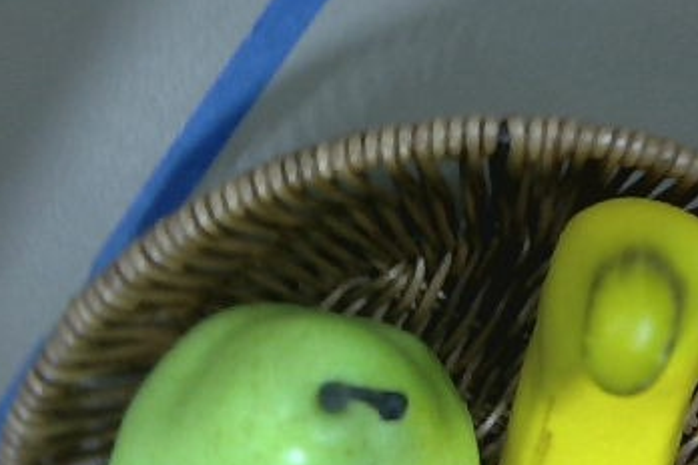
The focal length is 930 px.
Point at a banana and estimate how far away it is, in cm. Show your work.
Pixel: (632, 291)
Endpoints: (513, 412), (674, 454)
Apparent span = √((674 − 513)² + (454 − 412)²) = 166 px
Real span ≈ 3.2 cm
Distance = focal length × real span / apparent span = 930 × 3.2 / 166 = 17.9 cm
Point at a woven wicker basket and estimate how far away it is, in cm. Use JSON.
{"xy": [424, 225], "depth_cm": 20.9}
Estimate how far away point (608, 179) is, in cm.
18.9
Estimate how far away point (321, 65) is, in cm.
21.1
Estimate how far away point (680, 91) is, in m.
0.214
